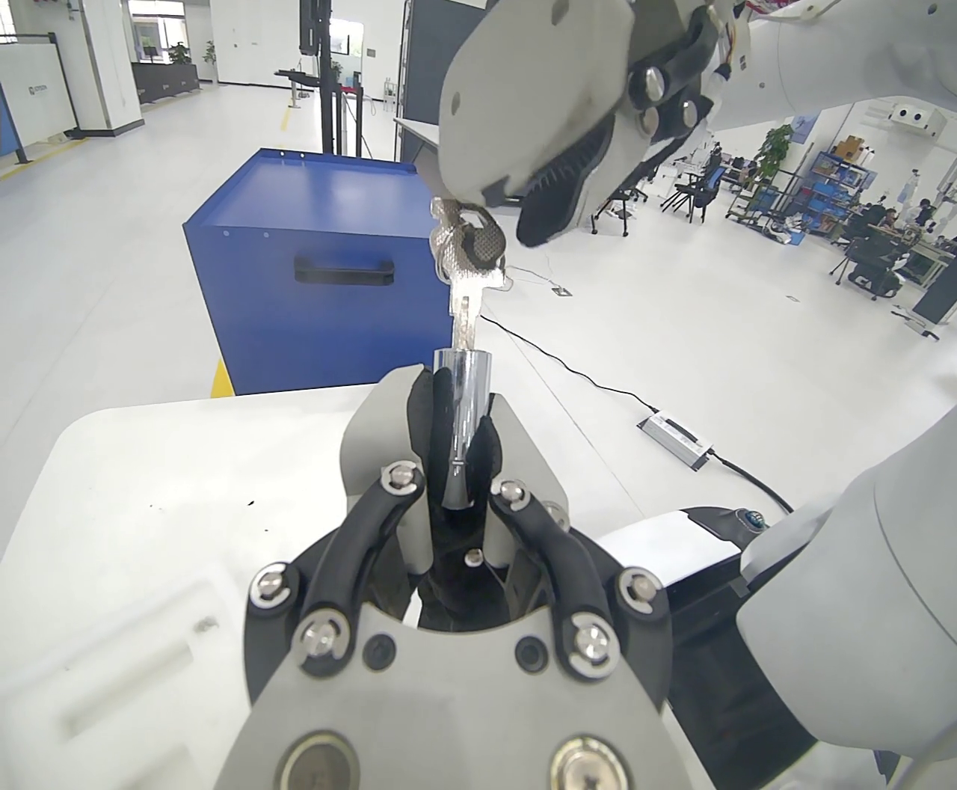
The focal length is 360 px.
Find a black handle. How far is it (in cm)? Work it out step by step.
Location: (314, 275)
Endpoints: (294, 269), (393, 274)
Apparent span = sqrt((393 - 294)**2 + (274 - 269)**2) = 99 px
Actual span ~ 13.8 cm
Depth = focal length * actual span / apparent span = 360 * 13.8 / 99 = 50.2 cm
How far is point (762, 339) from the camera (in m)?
2.552
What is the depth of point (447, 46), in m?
2.785
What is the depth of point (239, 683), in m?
0.260
